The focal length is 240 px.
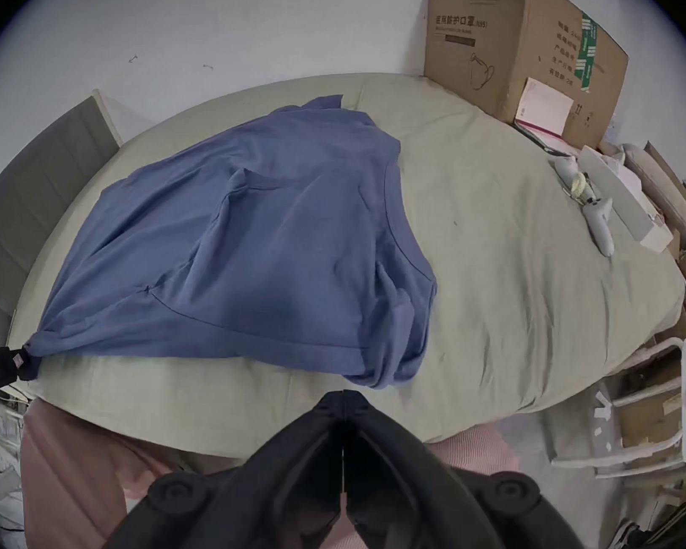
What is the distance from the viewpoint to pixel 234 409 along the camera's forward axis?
0.142 metres

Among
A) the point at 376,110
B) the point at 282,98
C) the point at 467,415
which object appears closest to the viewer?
the point at 467,415

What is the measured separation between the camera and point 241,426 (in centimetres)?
13.6

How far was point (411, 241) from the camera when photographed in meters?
0.214

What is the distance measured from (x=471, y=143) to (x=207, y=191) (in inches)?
17.31

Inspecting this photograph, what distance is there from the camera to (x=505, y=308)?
0.573 feet

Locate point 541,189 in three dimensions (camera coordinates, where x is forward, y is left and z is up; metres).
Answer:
(0.286, -0.318, 0.145)

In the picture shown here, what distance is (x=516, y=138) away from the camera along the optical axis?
1.322 feet

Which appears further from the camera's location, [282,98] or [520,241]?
[282,98]

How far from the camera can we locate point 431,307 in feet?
0.583

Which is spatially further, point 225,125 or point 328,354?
point 225,125

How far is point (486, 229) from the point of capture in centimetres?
22.8

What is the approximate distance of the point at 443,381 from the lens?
0.148 metres

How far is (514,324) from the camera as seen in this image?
16.6 centimetres

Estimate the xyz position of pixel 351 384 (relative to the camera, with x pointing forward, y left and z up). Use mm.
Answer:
(149, -6, -73)

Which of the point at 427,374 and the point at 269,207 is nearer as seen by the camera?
the point at 427,374

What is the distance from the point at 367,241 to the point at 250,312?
11.7cm

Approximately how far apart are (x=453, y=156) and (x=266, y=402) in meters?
0.391

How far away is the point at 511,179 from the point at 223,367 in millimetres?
433

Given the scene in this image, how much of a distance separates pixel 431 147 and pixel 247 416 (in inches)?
16.23

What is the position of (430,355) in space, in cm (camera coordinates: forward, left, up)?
(15.8, -6.3, -5.7)

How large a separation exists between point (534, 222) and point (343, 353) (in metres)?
0.286

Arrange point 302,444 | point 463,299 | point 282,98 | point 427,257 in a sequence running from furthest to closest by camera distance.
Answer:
point 282,98
point 427,257
point 463,299
point 302,444
